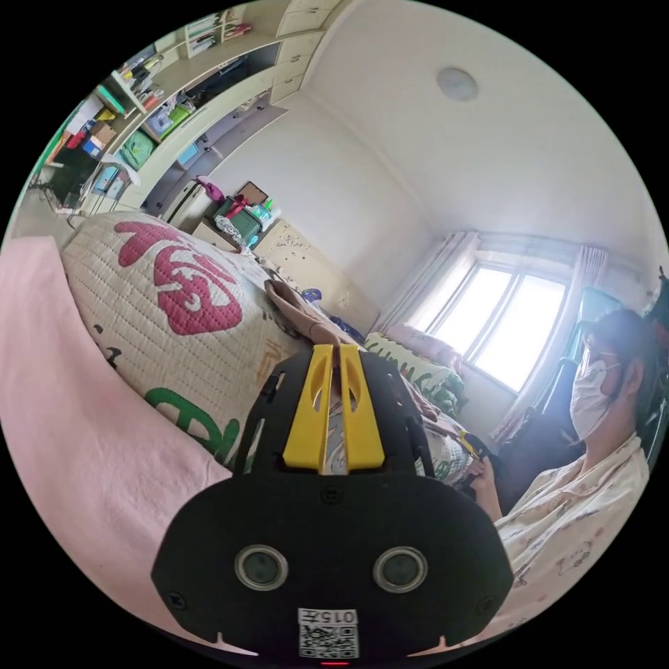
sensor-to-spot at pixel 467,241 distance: 3.6 m.
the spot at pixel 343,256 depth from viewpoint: 4.1 m.
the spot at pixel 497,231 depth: 3.1 m.
